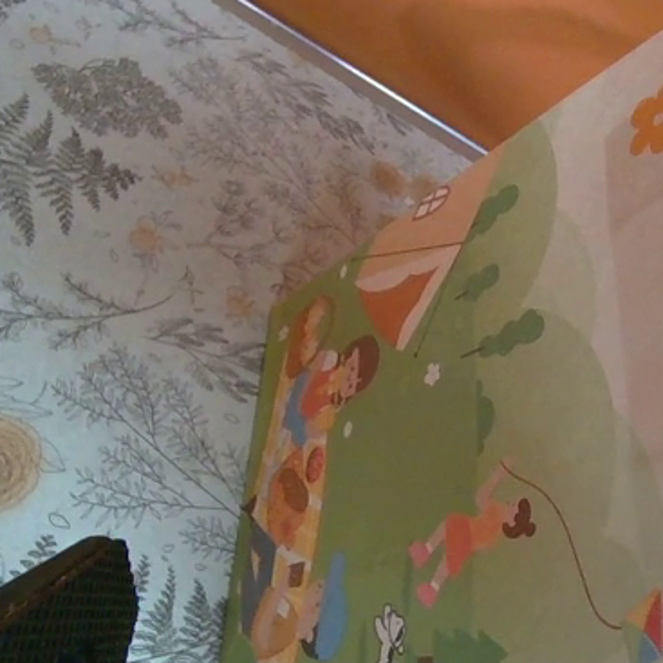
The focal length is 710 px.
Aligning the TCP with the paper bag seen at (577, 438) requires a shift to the right.
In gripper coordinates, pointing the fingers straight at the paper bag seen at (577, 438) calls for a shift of 0.037 m right and 0.043 m down.
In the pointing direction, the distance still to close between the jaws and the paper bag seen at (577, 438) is 0.091 m.
